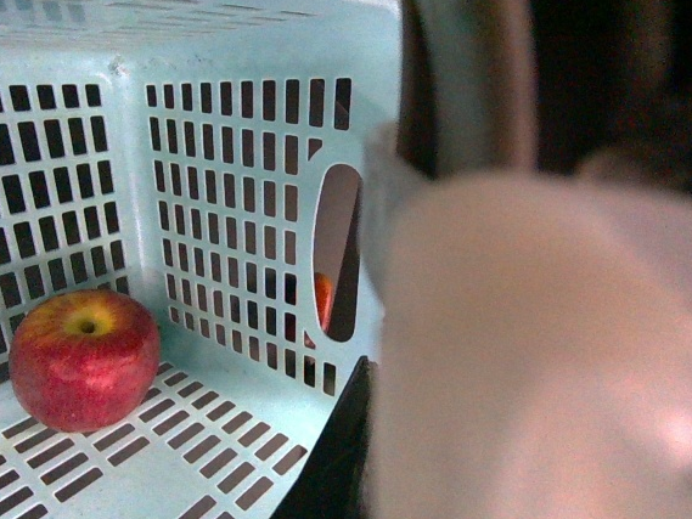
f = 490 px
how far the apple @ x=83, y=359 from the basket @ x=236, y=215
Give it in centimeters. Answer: approximately 11.4 cm
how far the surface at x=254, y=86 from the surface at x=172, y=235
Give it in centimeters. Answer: approximately 12.4 cm
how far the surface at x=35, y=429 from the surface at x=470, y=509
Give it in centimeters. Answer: approximately 29.1 cm
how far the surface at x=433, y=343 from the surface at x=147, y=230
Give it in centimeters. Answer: approximately 27.8 cm
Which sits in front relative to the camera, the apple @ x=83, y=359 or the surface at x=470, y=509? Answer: the surface at x=470, y=509
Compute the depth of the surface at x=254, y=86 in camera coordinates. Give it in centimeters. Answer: approximately 24.7 cm
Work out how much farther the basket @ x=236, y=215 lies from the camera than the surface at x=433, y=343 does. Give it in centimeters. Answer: approximately 18.5 cm
